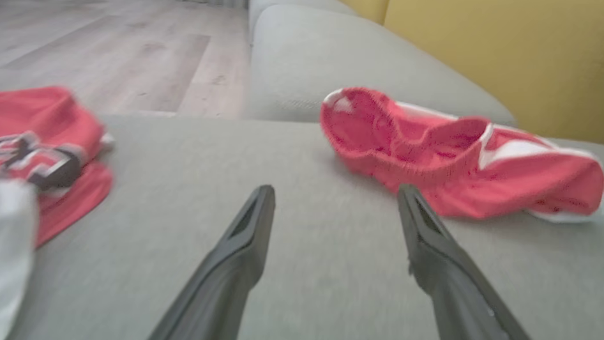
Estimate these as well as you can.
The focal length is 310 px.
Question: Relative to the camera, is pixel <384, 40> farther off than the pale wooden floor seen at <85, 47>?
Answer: No.

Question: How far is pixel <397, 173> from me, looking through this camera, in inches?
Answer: Around 9.1 inches.

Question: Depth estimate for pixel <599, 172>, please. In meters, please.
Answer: Around 0.198 meters.

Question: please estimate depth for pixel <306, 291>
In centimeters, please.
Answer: Around 16.9 centimeters.

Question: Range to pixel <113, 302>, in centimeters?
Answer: Around 15.6 centimeters.

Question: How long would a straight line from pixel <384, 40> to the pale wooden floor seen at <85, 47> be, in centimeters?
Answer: Around 149.3 centimeters.

